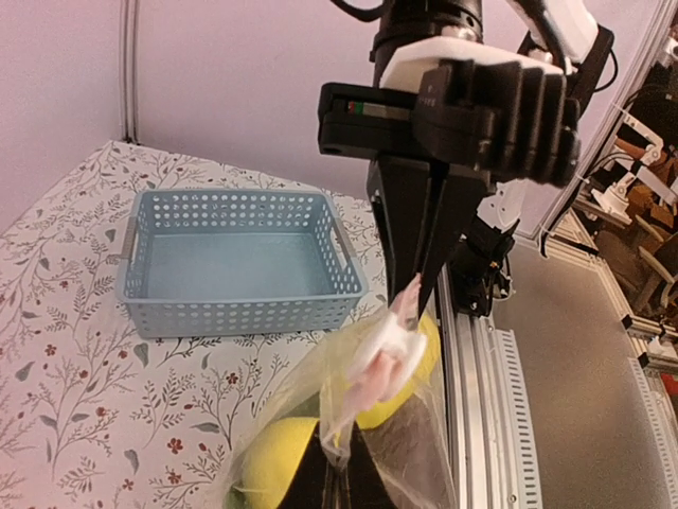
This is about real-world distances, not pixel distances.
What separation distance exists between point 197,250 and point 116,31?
20.46 inches

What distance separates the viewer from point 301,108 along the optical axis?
2.258 ft

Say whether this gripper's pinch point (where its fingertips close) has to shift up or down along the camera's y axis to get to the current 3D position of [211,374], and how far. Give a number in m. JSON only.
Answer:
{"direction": "down", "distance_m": 0.093}

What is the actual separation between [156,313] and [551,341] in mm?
622

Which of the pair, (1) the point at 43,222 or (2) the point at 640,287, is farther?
(2) the point at 640,287

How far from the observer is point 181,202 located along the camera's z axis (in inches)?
19.64

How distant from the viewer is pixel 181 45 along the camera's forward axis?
61.9 cm

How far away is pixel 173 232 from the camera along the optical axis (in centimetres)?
52.6

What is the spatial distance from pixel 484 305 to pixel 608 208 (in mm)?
966

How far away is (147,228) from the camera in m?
0.49

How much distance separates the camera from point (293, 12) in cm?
56.8

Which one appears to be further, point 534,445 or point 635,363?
point 635,363

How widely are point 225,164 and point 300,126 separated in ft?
0.57

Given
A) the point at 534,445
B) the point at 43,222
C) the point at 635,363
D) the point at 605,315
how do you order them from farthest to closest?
1. the point at 605,315
2. the point at 635,363
3. the point at 43,222
4. the point at 534,445

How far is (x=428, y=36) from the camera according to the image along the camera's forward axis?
0.14 meters

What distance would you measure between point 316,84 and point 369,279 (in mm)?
388

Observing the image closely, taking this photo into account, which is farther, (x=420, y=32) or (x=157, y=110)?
(x=157, y=110)

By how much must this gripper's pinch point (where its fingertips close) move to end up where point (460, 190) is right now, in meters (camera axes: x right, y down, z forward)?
(0.050, -0.076, 0.047)

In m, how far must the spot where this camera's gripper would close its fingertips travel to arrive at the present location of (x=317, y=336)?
0.38

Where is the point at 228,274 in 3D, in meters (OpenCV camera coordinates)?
(-0.154, 0.036, 0.503)

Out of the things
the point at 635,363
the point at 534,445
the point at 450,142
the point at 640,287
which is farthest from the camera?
the point at 640,287

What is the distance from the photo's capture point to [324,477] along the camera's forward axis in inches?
2.58

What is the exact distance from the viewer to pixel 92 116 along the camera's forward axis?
1.969 feet

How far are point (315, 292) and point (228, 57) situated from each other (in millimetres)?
495

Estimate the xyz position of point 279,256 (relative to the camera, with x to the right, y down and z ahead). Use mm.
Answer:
(-88, 11, 554)

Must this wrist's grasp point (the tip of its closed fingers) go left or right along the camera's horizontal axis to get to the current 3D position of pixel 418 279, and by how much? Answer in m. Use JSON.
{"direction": "right", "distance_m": 0.035}

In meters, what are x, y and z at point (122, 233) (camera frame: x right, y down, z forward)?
(-0.339, -0.024, 0.505)
